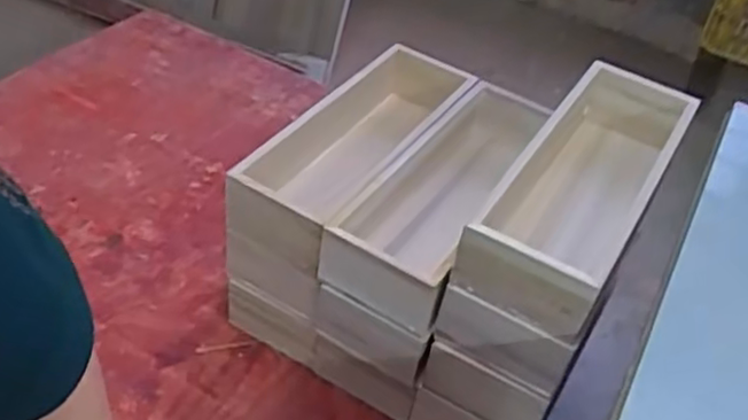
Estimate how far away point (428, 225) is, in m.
0.67
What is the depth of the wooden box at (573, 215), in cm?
63.4
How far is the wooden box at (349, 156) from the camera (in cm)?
74.5
